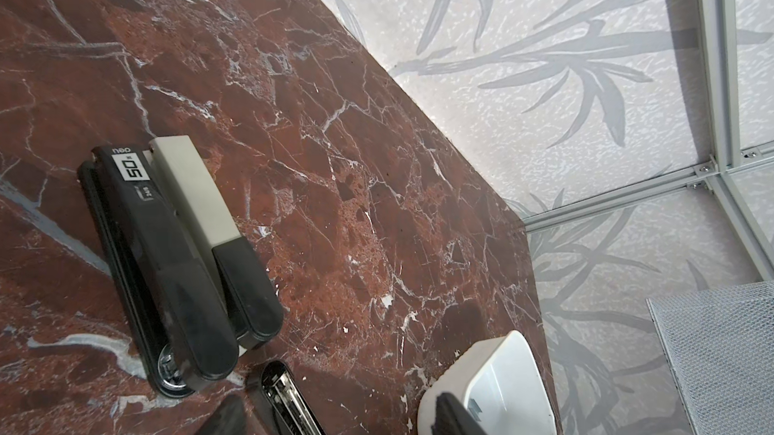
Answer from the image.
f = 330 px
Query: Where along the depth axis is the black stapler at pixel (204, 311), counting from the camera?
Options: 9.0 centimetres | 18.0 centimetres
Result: 18.0 centimetres
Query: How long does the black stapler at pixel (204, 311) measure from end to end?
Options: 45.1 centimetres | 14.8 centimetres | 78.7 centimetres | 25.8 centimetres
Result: 14.8 centimetres
